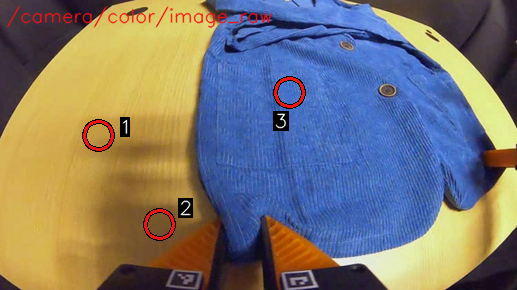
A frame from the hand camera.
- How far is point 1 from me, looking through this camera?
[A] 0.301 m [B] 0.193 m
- [B] 0.193 m
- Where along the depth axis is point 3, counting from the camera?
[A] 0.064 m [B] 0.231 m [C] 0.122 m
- [B] 0.231 m
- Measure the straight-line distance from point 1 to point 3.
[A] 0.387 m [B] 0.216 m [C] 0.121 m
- [B] 0.216 m
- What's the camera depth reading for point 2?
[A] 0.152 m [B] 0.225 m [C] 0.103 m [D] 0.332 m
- [A] 0.152 m
